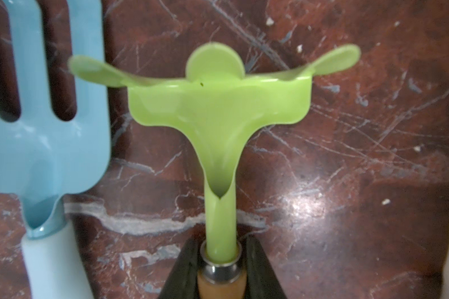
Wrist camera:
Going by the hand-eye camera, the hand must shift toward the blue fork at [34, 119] up.
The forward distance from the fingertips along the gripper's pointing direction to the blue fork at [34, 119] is 15 millimetres.
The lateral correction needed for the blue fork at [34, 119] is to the left.
